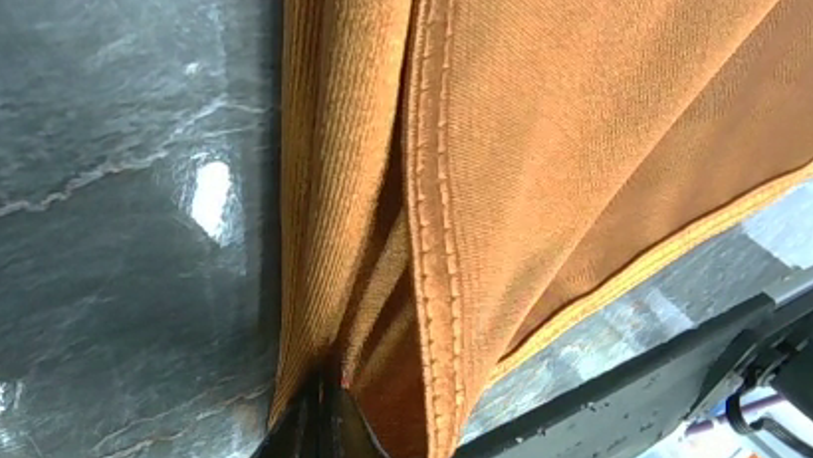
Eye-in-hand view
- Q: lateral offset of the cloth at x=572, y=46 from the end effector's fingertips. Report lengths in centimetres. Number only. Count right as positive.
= 3.9
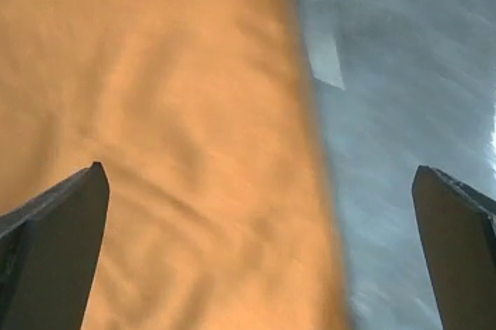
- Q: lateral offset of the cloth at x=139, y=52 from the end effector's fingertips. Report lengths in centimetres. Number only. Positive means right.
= -6.4
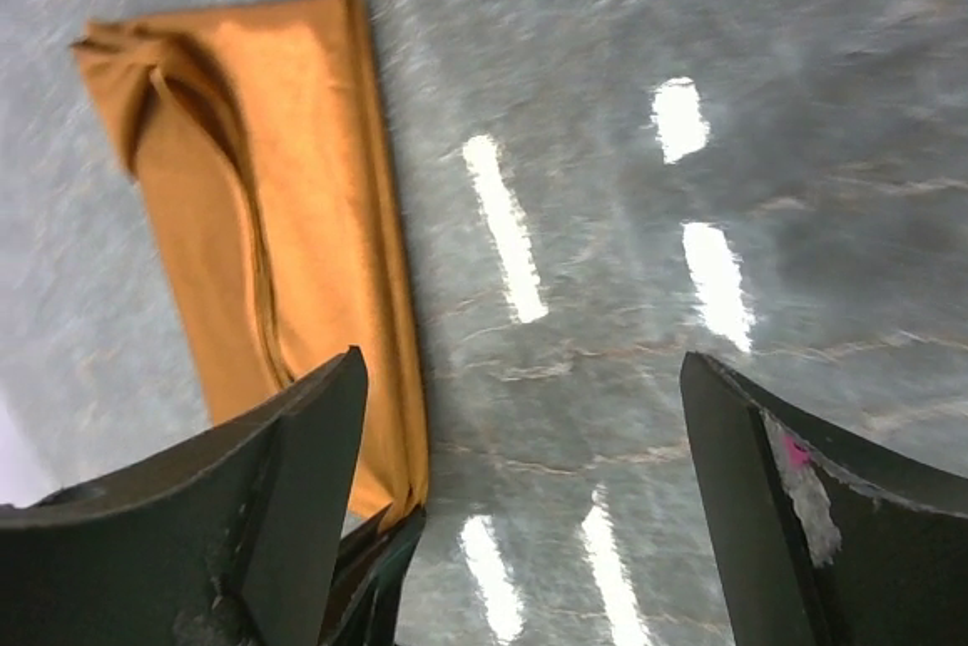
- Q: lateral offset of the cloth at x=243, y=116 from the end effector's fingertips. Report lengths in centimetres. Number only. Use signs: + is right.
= -11.4
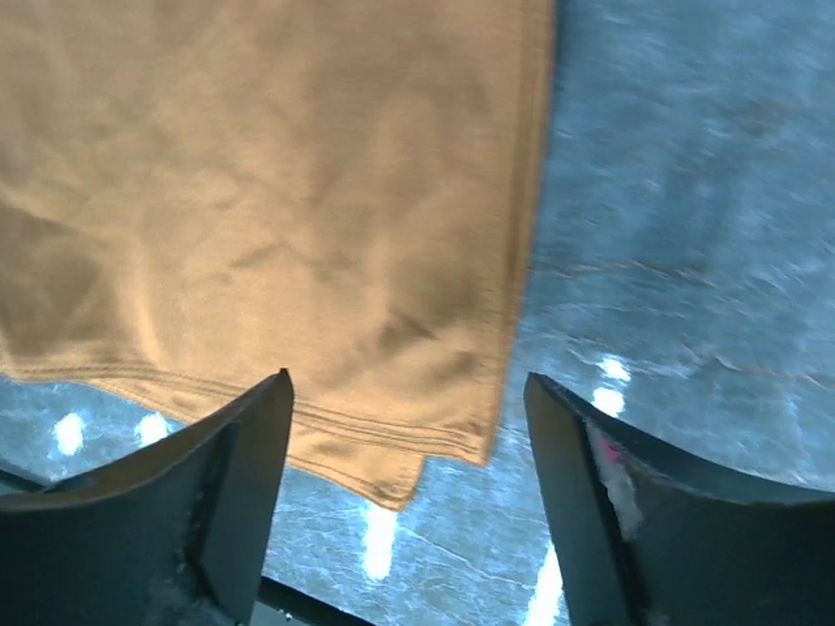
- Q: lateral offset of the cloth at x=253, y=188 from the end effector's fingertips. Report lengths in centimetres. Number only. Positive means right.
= -5.6
